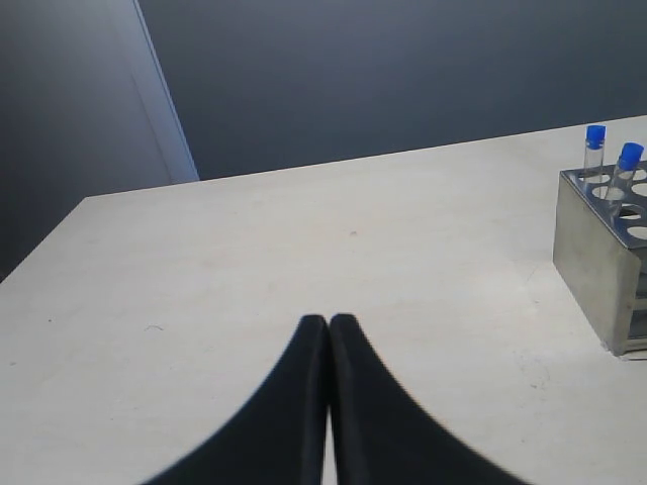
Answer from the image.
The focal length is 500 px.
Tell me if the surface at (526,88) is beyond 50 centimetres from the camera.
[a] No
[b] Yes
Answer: [b]
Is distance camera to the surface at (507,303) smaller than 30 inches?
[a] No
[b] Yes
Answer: [b]
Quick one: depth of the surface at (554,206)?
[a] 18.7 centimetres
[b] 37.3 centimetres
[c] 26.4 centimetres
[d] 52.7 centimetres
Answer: [d]
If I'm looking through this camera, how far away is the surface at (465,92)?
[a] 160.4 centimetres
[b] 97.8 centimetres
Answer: [b]
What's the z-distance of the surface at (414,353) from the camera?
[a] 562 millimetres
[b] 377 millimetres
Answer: [b]
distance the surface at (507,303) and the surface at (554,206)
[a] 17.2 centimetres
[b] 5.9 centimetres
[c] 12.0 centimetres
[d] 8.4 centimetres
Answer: [a]
